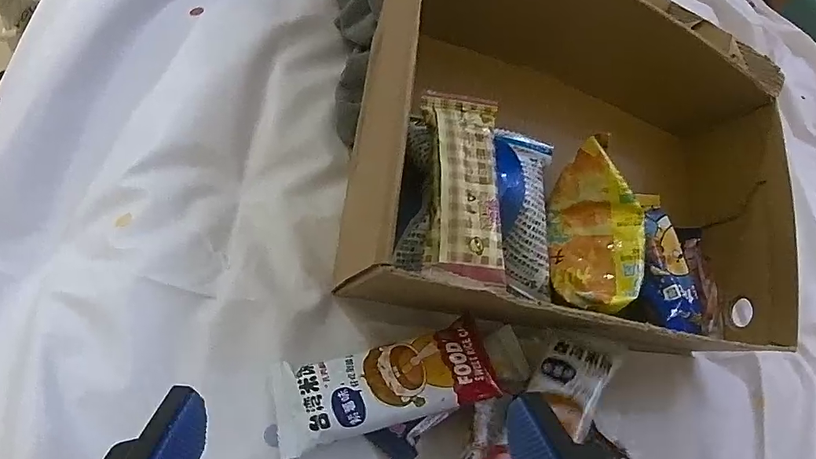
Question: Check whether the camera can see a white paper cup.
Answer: No.

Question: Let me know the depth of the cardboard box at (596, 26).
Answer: 23.9 cm.

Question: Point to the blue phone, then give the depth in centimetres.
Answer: This image doesn't seem to have a blue phone in it.

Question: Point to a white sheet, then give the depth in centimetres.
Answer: (164, 175), 24.9 cm

